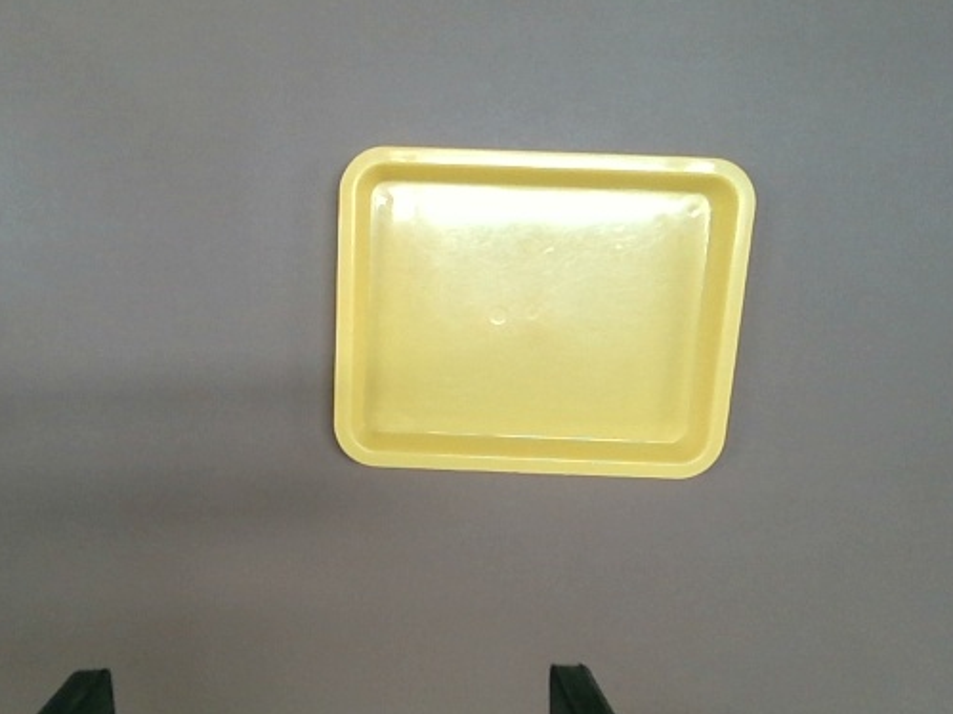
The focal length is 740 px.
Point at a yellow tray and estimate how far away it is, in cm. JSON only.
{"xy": [541, 304], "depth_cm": 62.9}
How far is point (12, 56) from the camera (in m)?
0.603
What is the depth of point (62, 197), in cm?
62.5
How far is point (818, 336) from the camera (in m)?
0.626
